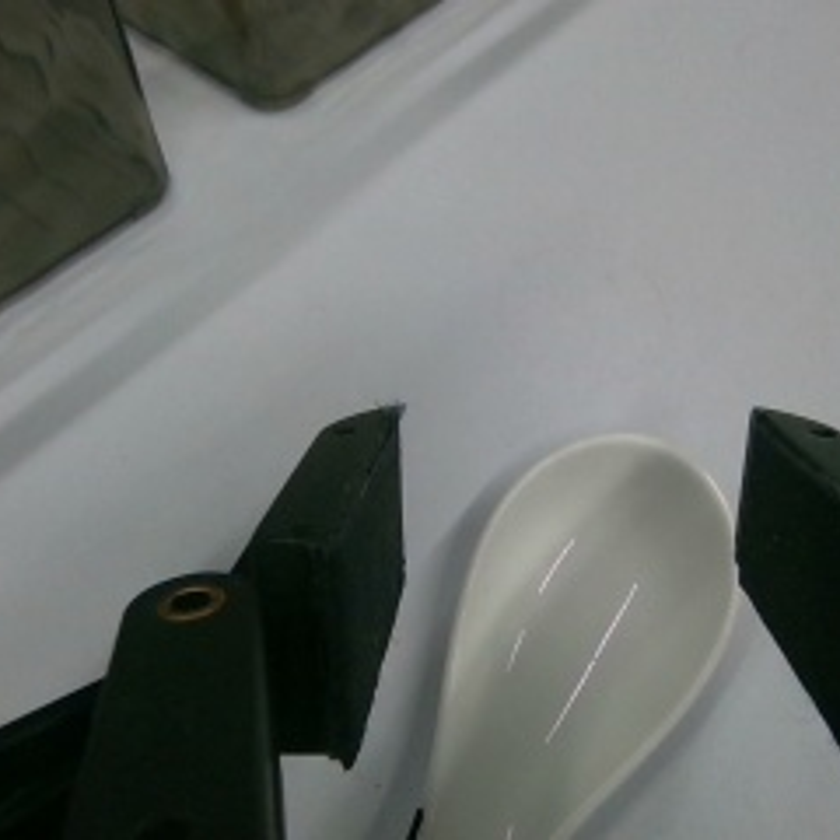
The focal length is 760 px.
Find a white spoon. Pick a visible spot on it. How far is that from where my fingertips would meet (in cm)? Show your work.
Where the fingertips would meet: pixel (572, 470), depth ~ 11.4 cm
White spoon: pixel (589, 631), depth ~ 12.9 cm
Forward = object depth - fingertip depth = 12.9 - 11.4 = 1.5 cm
Right of the fingertips ~ 0.4 cm
Down from the fingertips ~ 2.8 cm
Straight-line distance = sqrt(forward**2 + right**2 + down**2) = sqrt(1.5**2 + 0.4**2 + 2.8**2) = 3.2 cm
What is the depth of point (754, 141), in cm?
20.8
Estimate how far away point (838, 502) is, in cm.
7.6
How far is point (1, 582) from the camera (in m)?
0.128
